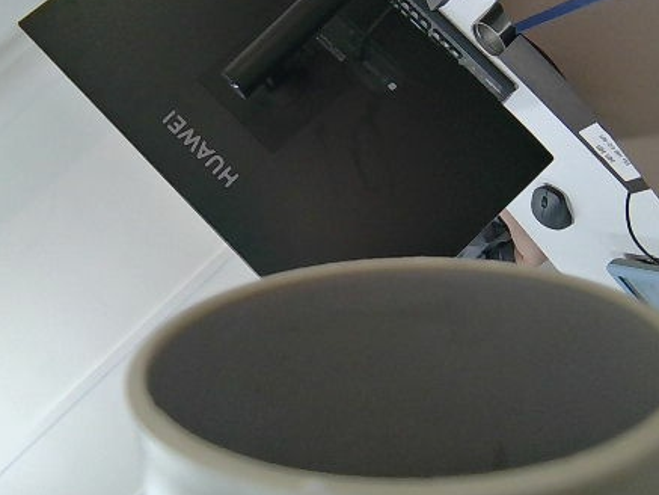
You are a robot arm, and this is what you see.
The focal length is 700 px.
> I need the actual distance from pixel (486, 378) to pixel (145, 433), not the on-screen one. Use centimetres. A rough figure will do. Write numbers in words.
eight centimetres
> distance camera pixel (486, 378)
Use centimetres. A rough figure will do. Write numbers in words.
fourteen centimetres
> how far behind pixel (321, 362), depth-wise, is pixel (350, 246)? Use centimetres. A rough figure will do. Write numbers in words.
fifty-six centimetres
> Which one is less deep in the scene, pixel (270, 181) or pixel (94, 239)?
pixel (270, 181)
